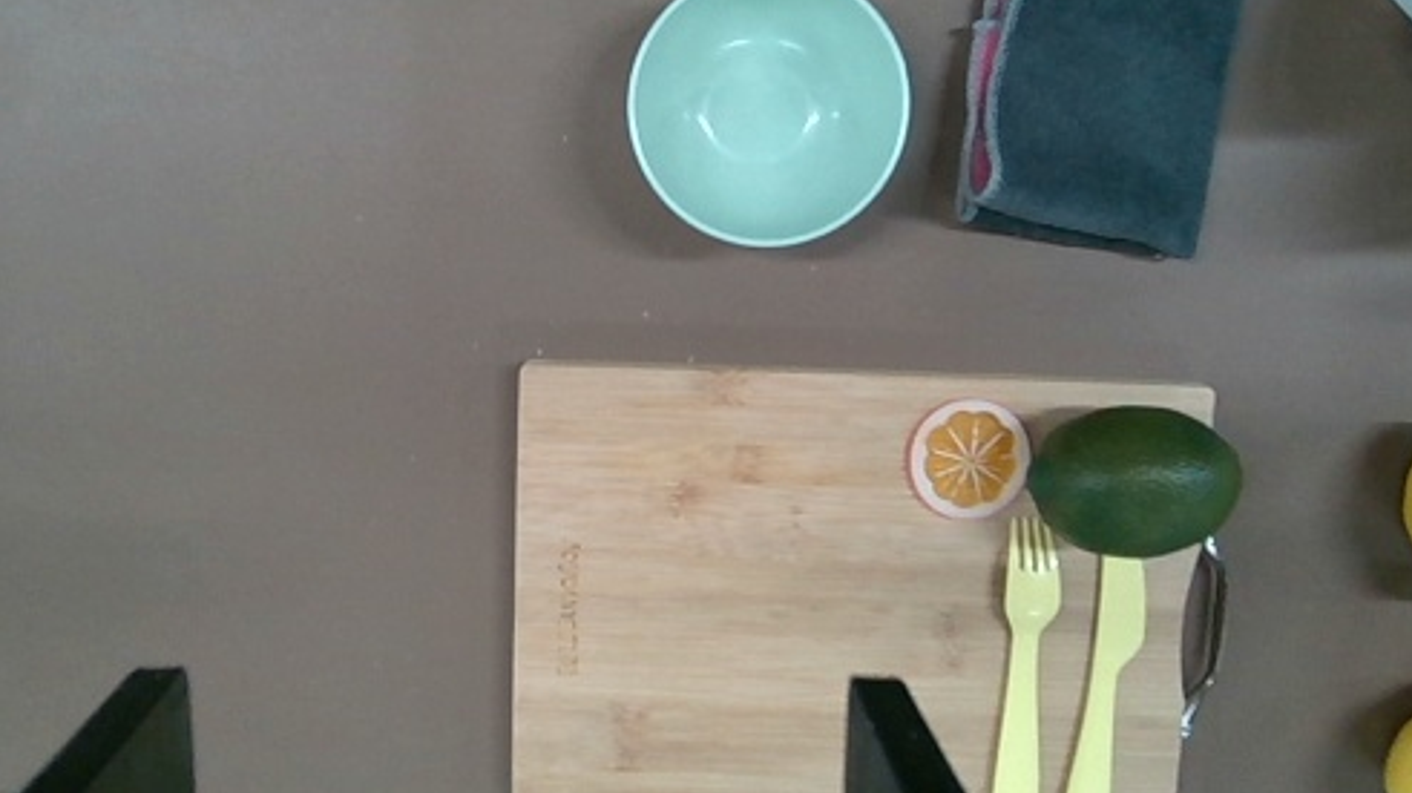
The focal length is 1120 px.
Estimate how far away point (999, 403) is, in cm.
52.3
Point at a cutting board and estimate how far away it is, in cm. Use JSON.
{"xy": [731, 553], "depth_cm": 53.7}
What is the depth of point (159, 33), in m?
0.534
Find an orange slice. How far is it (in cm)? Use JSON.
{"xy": [970, 449], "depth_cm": 52.3}
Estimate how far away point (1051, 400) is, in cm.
52.4
